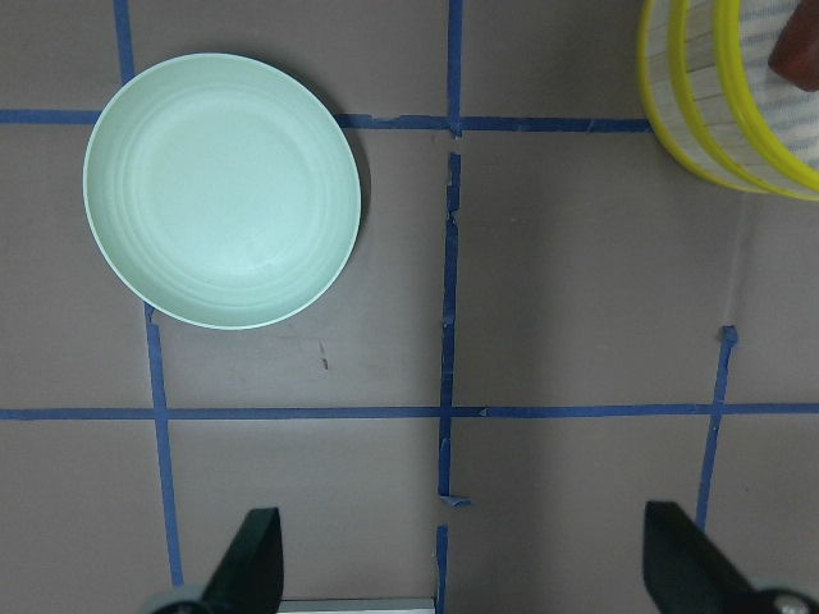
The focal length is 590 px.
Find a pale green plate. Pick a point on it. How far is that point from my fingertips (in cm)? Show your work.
Where the fingertips would meet: pixel (459, 522), depth: about 16.0 cm
Pale green plate: pixel (220, 178), depth: about 45.0 cm
Ahead = object depth - fingertip depth = 45.0 - 16.0 = 29.0 cm
Right of the fingertips: about -15.8 cm
Down from the fingertips: about -15.7 cm
Distance = sqrt(ahead^2 + right^2 + down^2) = sqrt(29.0^2 + (-15.8)^2 + (-15.7)^2) = 36.6 cm
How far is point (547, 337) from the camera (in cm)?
50.0
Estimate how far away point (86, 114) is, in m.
0.438
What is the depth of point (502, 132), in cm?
45.6
